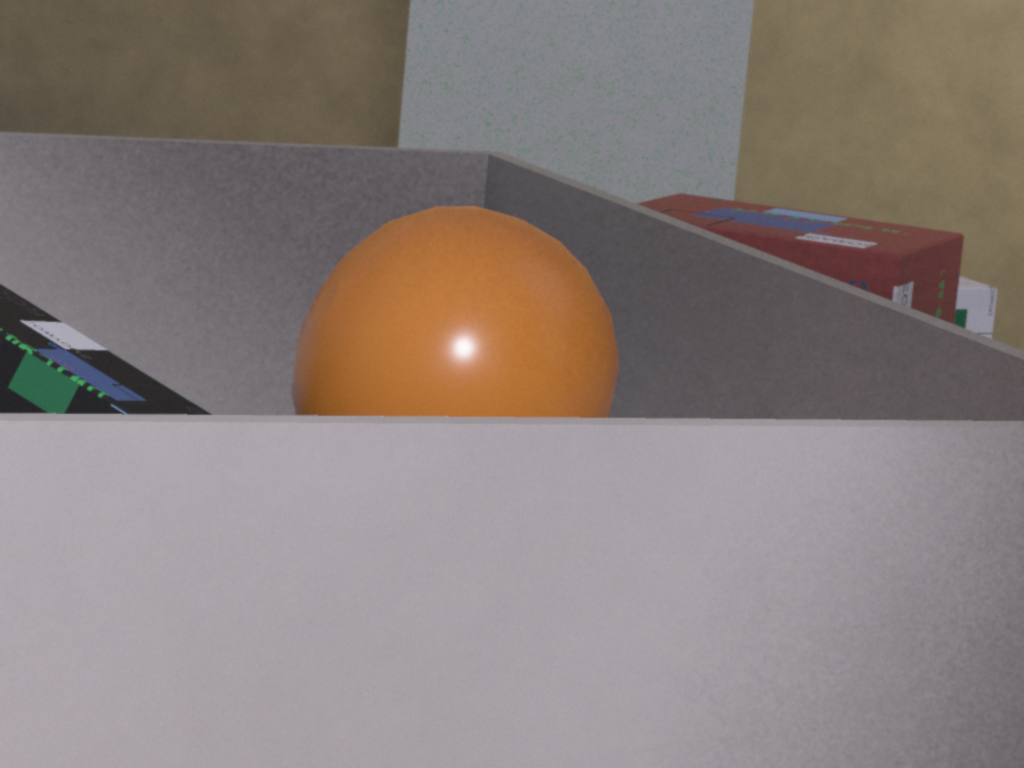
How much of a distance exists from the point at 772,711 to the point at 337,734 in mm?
87

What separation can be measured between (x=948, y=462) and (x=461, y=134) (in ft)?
6.805

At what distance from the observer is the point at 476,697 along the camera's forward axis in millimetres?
638

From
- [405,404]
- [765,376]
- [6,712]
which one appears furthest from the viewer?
[765,376]

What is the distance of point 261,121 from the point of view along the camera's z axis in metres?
3.880

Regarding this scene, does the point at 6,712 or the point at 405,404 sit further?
the point at 405,404

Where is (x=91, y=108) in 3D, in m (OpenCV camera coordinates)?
(-0.469, -0.307, 3.917)

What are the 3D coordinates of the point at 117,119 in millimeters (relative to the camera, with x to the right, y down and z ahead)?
(-440, -295, 3913)

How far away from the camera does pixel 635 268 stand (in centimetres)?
93.0

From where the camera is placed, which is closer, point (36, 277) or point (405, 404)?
point (405, 404)

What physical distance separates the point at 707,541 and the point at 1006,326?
3144 mm

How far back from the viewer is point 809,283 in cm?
83.9

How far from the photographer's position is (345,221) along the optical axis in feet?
3.318

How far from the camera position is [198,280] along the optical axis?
0.998 metres

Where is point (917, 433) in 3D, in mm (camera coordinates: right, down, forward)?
(76, 9, 662)

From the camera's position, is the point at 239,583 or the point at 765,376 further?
the point at 765,376

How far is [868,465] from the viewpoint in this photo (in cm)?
65.9

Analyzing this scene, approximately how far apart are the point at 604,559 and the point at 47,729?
0.351 feet

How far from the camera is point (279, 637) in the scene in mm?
620

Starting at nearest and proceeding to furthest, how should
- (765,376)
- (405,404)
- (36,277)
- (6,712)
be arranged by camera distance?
(6,712) → (405,404) → (765,376) → (36,277)

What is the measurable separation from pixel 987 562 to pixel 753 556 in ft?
0.165

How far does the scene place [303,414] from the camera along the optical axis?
2.670 feet

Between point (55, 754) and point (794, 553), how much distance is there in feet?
0.473
